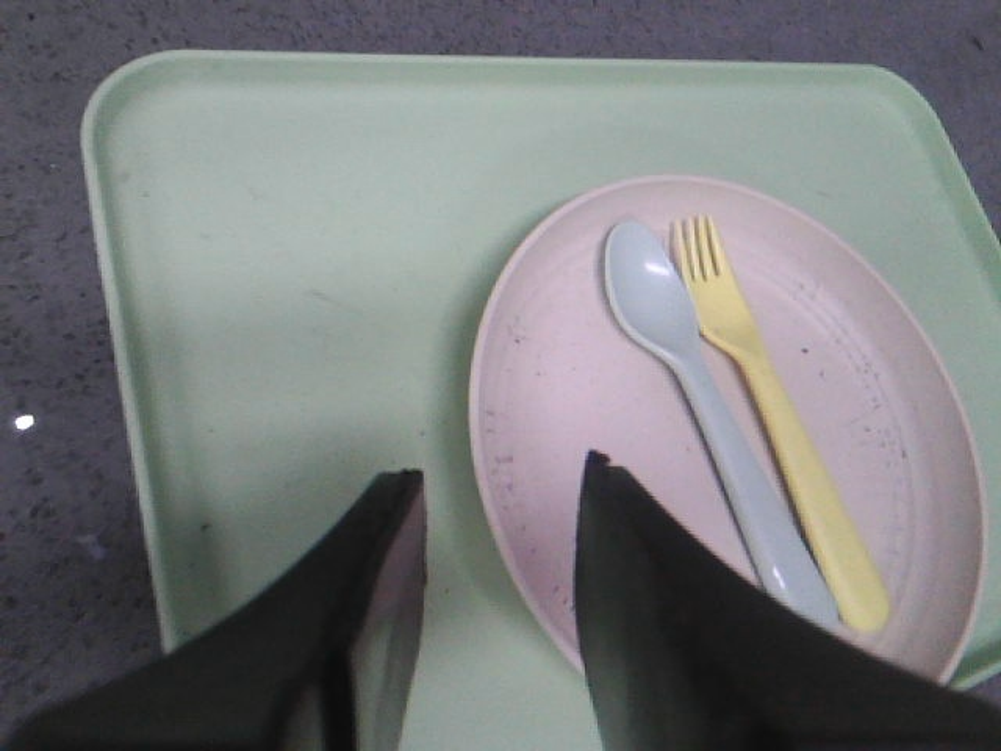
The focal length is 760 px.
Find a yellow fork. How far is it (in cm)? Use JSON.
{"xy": [728, 324], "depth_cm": 29.5}
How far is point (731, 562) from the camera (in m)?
0.261
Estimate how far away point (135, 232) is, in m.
0.232
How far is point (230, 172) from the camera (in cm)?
25.1
